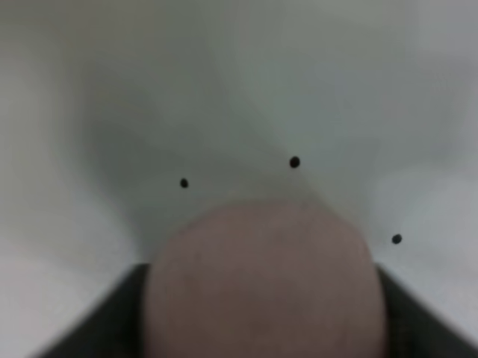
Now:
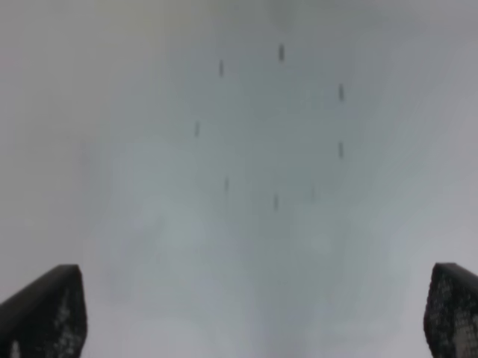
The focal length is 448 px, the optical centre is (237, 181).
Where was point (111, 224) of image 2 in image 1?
out of view
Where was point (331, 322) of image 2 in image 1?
out of view
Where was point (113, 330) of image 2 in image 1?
out of view
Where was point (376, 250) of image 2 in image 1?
out of view
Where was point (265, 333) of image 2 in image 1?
out of view
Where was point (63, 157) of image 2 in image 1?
out of view
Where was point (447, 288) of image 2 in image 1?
on the gripper
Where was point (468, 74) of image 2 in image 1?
out of view
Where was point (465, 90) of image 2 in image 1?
out of view
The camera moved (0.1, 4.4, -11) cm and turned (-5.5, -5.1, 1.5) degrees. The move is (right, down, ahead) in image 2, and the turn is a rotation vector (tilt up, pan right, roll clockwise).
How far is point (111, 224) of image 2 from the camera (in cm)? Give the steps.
Same point in image 1: out of view, so can't triangulate
Depth by eye: about 26.3 cm
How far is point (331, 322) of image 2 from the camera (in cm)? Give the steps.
Same point in image 1: out of view, so can't triangulate
Depth by eye: about 26.9 cm
